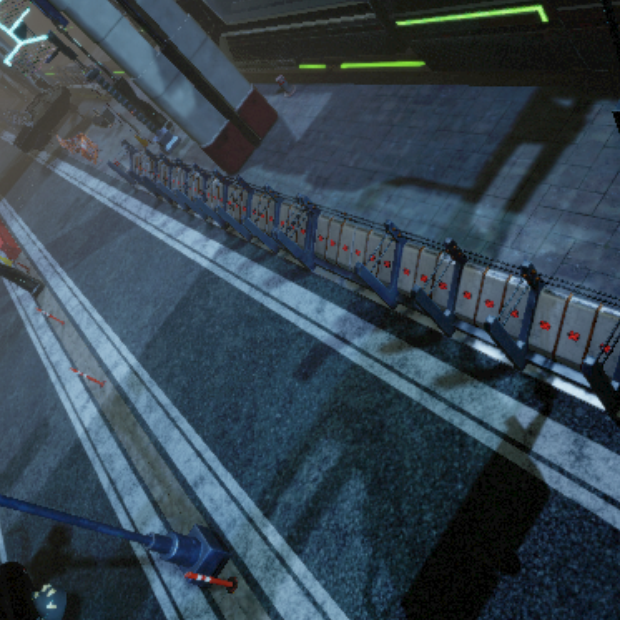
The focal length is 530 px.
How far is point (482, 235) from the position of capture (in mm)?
8776

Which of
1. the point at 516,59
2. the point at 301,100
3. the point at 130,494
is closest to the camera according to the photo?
the point at 516,59

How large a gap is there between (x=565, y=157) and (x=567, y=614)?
638cm

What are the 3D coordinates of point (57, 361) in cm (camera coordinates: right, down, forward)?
(-741, 146, 1549)

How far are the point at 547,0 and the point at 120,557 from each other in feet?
39.3

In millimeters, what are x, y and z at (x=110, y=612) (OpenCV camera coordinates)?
(-3486, 5209, 9613)

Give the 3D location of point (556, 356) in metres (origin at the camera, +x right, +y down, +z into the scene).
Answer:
(3.08, 0.55, 6.87)

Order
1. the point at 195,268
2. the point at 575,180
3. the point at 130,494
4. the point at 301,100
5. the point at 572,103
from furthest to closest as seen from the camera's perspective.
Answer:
the point at 301,100 → the point at 195,268 → the point at 130,494 → the point at 572,103 → the point at 575,180

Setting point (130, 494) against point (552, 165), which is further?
point (130, 494)

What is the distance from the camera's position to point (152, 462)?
10.8 m

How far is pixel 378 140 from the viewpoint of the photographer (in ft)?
38.2

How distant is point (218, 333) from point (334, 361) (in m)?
3.37

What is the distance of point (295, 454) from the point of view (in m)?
8.90

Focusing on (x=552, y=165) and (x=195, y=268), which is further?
(x=195, y=268)

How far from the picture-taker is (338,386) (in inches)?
356

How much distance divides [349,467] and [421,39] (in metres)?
8.46

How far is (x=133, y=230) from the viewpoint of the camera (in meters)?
16.9

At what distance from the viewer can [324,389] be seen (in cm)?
918

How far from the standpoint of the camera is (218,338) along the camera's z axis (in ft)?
37.9

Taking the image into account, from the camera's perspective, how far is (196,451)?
1028 centimetres

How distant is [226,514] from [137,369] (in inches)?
197

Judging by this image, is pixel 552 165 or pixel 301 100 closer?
pixel 552 165

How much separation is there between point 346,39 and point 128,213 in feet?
31.5
